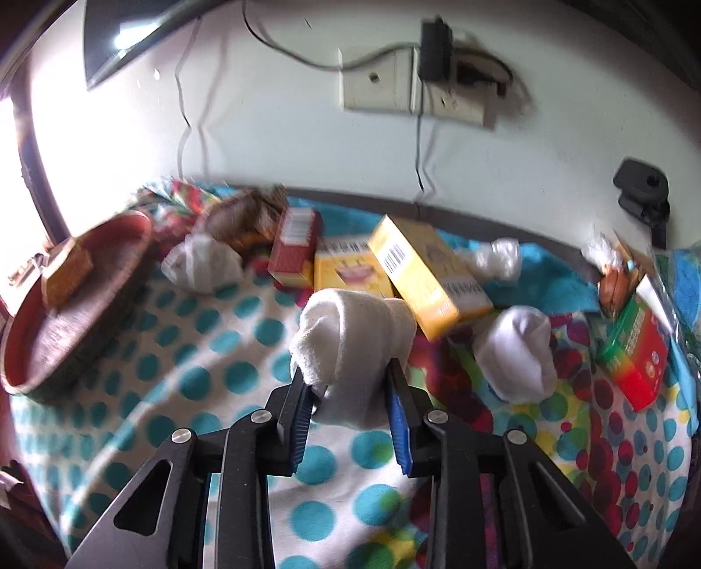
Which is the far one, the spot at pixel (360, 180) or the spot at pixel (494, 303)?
spot at pixel (360, 180)

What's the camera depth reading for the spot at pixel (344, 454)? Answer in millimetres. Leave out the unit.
129

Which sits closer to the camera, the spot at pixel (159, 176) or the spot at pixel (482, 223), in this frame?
spot at pixel (482, 223)

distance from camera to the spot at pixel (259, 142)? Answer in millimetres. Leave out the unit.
338

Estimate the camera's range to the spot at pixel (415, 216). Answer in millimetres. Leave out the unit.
305

